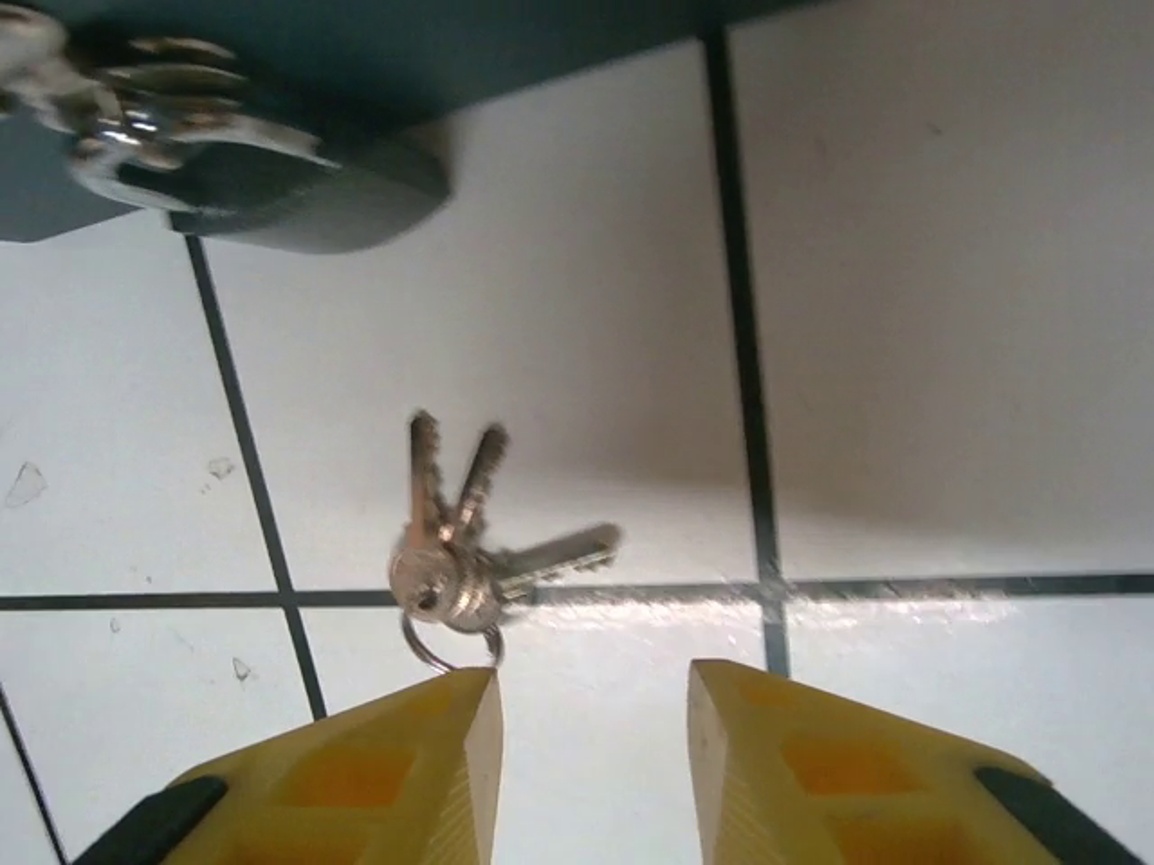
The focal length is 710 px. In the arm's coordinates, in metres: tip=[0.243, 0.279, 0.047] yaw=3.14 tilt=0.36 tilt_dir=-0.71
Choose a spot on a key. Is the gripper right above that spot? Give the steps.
Key: pixel (462, 539)
Going straight down, the gripper lands at: (647, 585)
Error right in the image ≈ -0.035 m
Error up in the image ≈ 0.007 m
Image right, in the arm's axes = (cos(yaw), sin(yaw)) = (cos(3.14), sin(3.14)) = (-1.000, 0.002)
Image up, in the arm's axes = (-sin(yaw), cos(yaw)) = (-0.002, -1.000)
Move = error right × image right + error up × image up = -0.035 × (-1.000, 0.002) + 0.007 × (-0.002, -1.000) = (0.035, -0.007) m
Goal = tip + move = (0.243, 0.279) + (0.035, -0.007) = (0.278, 0.272) m
Length of the move = √(0.035² + (-0.007)²) = 0.036 m
Lined up (within 0.02 m)? 0.036 ≥ 0.02, so no
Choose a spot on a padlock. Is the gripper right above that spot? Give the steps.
Padlock: pixel (217, 154)
Going straight down, the gripper lands at: (647, 585)
Error right in the image ≈ -0.048 m
Error up in the image ≈ 0.072 m
Image right, in the arm's axes = (cos(yaw), sin(yaw)) = (cos(3.14), sin(3.14)) = (-1.000, 0.002)
Image up, in the arm's axes = (-sin(yaw), cos(yaw)) = (-0.002, -1.000)
Move = error right × image right + error up × image up = -0.048 × (-1.000, 0.002) + 0.072 × (-0.002, -1.000) = (0.048, -0.072) m
Goal = tip + move = (0.243, 0.279) + (0.048, -0.072) = (0.291, 0.207) m
Length of the move = √(0.048² + (-0.072)²) = 0.087 m
Lined up (within 0.02 m)? 0.087 ≥ 0.02, so no
